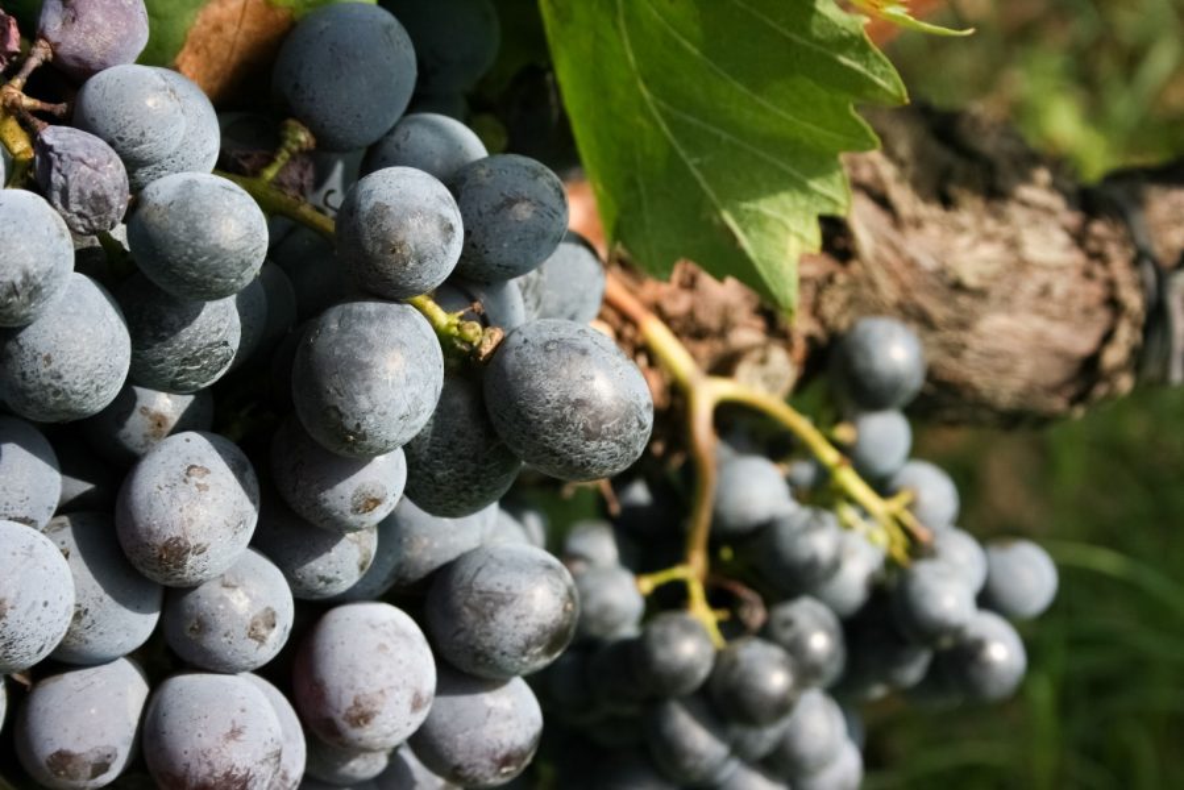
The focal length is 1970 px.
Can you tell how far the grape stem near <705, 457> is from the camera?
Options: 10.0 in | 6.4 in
10.0 in
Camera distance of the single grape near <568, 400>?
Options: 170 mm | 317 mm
170 mm
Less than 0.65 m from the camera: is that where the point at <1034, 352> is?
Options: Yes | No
Yes
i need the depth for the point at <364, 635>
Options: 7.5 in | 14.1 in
7.5 in
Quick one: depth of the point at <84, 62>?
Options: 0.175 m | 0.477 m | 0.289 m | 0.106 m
0.175 m
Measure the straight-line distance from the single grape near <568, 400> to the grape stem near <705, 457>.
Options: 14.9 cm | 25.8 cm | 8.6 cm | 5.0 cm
8.6 cm
